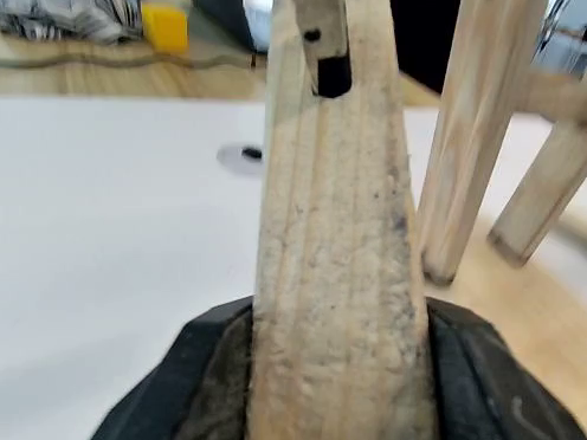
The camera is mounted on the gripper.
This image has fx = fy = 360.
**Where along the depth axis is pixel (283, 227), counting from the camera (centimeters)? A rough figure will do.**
Approx. 9 centimeters.

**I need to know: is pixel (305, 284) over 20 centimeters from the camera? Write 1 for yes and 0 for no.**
0

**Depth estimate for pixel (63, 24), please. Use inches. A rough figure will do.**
Approx. 23 inches.

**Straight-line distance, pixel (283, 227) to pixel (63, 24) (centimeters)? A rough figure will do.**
Approx. 63 centimeters.

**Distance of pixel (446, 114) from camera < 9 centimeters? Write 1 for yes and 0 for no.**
0

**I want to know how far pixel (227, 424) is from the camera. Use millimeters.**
Approx. 66 millimeters.

